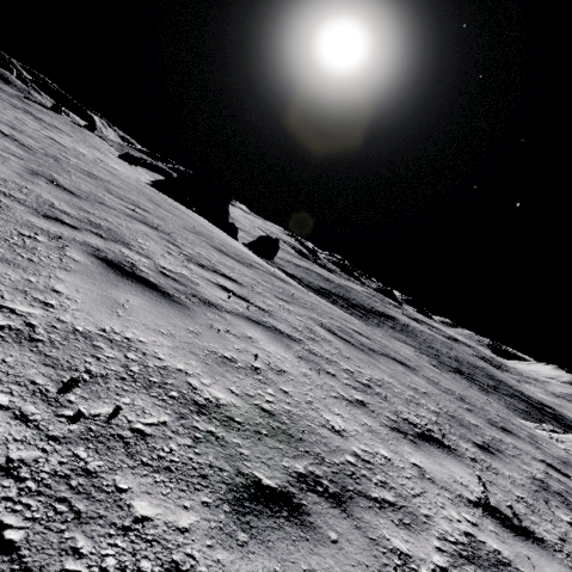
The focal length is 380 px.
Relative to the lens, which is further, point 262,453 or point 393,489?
point 393,489

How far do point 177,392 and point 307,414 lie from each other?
42.3 inches

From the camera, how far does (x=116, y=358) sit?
2.28 metres

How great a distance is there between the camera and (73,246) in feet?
12.7

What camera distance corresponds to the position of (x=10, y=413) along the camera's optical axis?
1.51 m

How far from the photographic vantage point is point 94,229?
4.98m

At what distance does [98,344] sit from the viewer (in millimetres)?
2330

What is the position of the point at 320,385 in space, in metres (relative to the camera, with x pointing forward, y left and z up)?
(3.77, -0.34, -0.96)

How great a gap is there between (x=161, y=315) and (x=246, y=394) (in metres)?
1.11

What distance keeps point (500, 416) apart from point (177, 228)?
8.69m

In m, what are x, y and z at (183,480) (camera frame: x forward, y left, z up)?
(1.64, 0.43, -0.82)

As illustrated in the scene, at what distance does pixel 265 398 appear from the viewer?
111 inches

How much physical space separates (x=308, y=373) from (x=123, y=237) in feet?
11.0

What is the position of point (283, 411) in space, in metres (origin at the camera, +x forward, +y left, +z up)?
(2.76, 0.02, -0.89)

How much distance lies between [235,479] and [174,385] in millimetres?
742

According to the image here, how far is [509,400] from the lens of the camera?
174ft

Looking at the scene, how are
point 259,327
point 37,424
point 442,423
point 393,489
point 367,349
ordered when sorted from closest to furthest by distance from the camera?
1. point 37,424
2. point 393,489
3. point 259,327
4. point 442,423
5. point 367,349

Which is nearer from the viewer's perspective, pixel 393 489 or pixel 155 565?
pixel 155 565

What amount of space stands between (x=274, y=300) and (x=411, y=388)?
2.74 metres

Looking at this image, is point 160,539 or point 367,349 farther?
point 367,349

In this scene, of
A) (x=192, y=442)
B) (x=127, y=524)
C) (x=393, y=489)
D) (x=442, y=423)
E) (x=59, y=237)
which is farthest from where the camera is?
(x=442, y=423)

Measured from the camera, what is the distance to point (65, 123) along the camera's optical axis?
3982 cm

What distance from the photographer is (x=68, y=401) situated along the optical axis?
5.70ft
